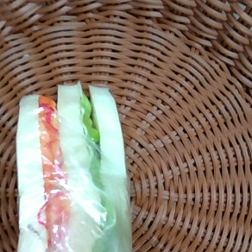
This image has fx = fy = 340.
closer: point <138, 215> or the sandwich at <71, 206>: sandwich at <71, 206>
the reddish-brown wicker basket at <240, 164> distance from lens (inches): 8.1
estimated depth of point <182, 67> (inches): 8.3
